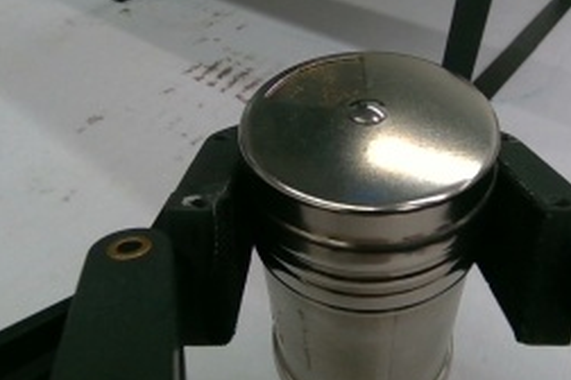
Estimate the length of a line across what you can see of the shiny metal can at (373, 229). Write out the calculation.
Physical size ~ 3.1 cm
Edge pixels: (254, 229), (472, 229)
Size in the image = 472 - 254 = 218 px
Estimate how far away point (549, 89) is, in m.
0.276
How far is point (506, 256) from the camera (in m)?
0.079
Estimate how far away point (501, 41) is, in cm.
31.9
